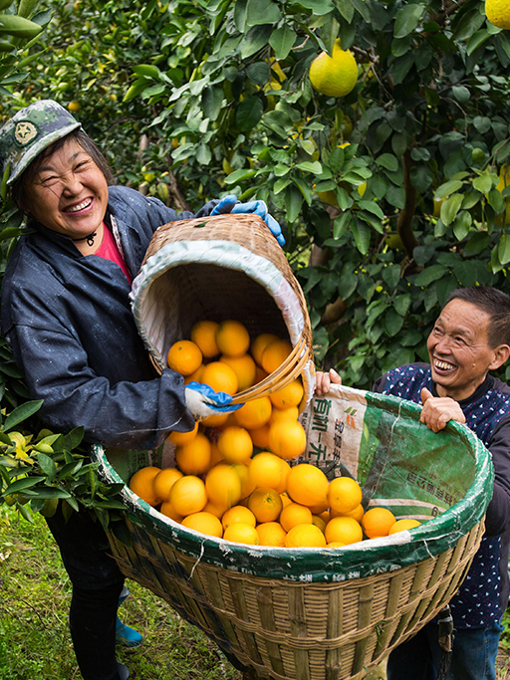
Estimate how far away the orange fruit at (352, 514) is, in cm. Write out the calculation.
Endpoints: (329, 514), (365, 510)
Real span ≈ 7.9 cm
Span in the image = √((365 − 329)² + (514 − 510)²) = 36 px
Focal length ≈ 690 px
Distance from the camera = focal length × real span / span in the image = 690 × 7.9 / 36 = 151.4 cm
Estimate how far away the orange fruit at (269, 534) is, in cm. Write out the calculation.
Endpoints: (257, 534), (286, 534)
Real span ≈ 6.1 cm
Span in the image = 286 − 257 = 29 px
Distance from the camera = focal length × real span / span in the image = 690 × 6.1 / 29 = 145.1 cm
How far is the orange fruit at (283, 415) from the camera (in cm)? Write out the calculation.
Endpoints: (268, 420), (298, 415)
Real span ≈ 6.9 cm
Span in the image = √((298 − 268)² + (420 − 415)²) = 30 px
Distance from the camera = focal length × real span / span in the image = 690 × 6.9 / 30 = 158.7 cm
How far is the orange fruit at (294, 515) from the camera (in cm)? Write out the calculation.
Endpoints: (279, 522), (310, 511)
Real span ≈ 7.2 cm
Span in the image = √((310 − 279)² + (522 − 511)²) = 33 px
Distance from the camera = focal length × real span / span in the image = 690 × 7.2 / 33 = 150.5 cm
